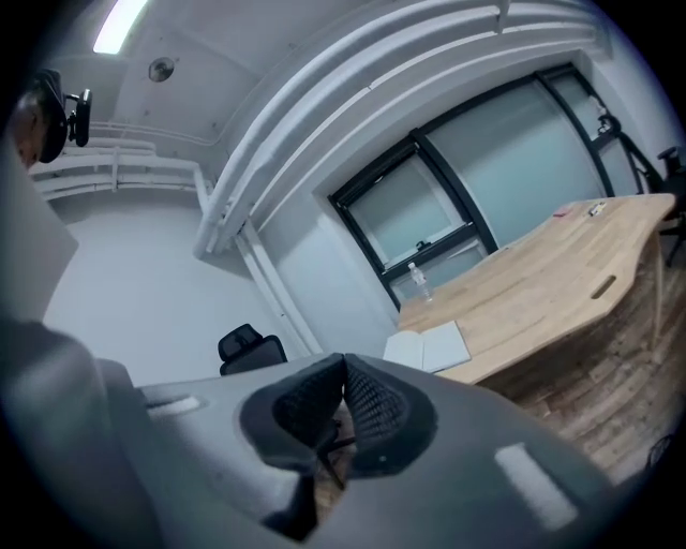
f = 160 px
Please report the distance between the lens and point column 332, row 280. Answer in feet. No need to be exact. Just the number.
4
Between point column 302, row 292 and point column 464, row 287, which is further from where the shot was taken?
point column 302, row 292
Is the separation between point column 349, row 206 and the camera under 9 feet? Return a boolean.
true
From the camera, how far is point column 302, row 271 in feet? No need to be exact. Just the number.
5
